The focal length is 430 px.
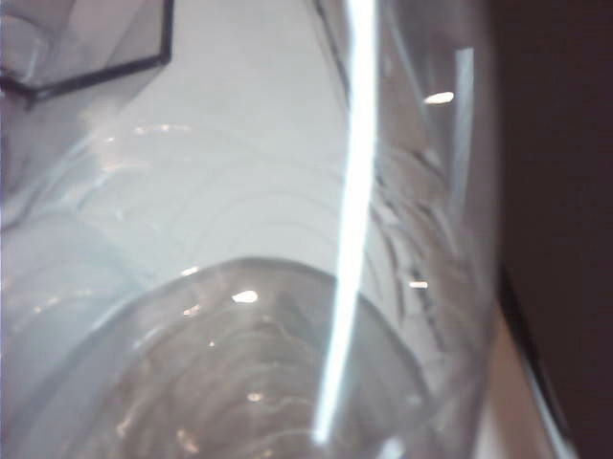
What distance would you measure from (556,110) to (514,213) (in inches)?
4.06

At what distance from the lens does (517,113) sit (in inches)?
16.79

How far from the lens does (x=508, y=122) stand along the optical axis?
434 millimetres

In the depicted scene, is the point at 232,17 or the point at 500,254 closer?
the point at 232,17

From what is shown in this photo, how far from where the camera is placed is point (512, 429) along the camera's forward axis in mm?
389

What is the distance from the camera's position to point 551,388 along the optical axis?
0.435 meters

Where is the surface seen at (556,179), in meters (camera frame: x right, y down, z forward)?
(0.228, -0.046, 0.409)

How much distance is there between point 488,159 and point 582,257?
13.0 centimetres

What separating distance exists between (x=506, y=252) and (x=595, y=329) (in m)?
0.103

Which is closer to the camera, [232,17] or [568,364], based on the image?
[232,17]

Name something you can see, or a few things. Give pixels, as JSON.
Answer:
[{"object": "clear bottle wall", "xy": [288, 288]}]

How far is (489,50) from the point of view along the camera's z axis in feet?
1.442

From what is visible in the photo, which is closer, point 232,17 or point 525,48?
point 232,17

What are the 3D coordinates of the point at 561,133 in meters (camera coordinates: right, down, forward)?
(0.229, -0.087, 0.402)

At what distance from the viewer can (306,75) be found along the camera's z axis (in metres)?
0.348

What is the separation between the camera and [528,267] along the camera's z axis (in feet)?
1.429

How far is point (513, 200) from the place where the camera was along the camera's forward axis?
43.8cm

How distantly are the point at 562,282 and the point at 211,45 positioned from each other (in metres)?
0.371
